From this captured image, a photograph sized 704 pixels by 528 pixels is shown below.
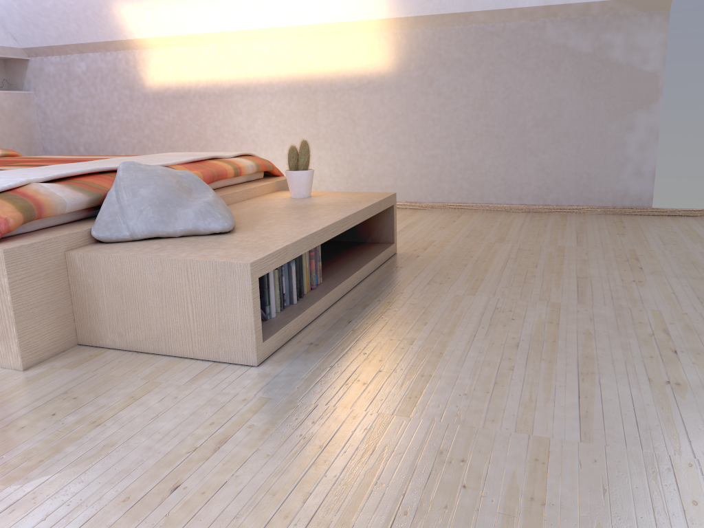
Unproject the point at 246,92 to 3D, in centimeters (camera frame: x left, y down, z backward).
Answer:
(81, -132, -469)

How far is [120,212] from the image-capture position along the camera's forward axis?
202 cm

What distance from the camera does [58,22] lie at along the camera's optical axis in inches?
191

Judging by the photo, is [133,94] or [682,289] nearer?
[682,289]

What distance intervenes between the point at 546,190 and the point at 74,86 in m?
3.97

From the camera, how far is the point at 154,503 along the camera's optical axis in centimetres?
113

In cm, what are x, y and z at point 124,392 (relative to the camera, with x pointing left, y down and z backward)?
(60, 34, -160)

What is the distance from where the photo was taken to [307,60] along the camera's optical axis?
4463 mm

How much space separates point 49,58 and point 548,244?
4464 mm

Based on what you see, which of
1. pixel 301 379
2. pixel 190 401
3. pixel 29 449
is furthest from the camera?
pixel 301 379

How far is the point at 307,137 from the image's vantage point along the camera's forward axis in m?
4.60

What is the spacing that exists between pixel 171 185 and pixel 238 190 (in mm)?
685

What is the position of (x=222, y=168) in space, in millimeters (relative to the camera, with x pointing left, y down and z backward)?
(613, -453, -2883)

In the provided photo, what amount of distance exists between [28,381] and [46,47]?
173 inches

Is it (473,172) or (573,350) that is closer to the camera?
(573,350)

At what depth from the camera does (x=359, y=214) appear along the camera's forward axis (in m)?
2.52

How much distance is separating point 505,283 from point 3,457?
6.07ft

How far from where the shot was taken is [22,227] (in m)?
1.89

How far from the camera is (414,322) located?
2.07 metres

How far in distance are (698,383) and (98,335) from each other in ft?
5.64

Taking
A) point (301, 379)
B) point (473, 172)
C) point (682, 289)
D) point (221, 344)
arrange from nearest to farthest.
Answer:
point (301, 379) < point (221, 344) < point (682, 289) < point (473, 172)

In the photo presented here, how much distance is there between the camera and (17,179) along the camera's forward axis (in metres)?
1.97

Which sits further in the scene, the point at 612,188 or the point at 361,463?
the point at 612,188
